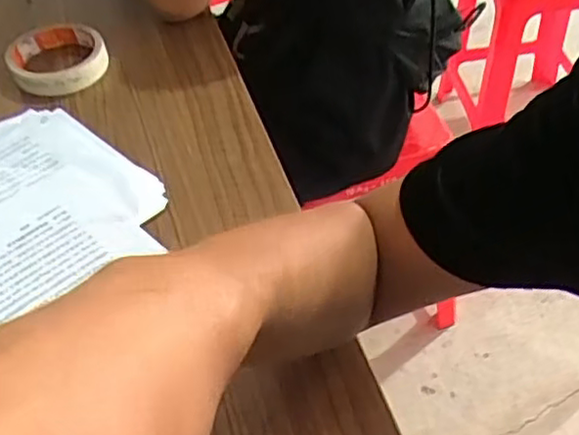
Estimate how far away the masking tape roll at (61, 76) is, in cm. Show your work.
Edges: (4, 58), (109, 58)
Physical size ≈ 9.8 cm
Apparent size = 109 - 4 = 105 px
Focal length ≈ 680 px
Distance from the camera = focal length × physical size / apparent size = 680 × 9.8 / 105 = 63.5 cm
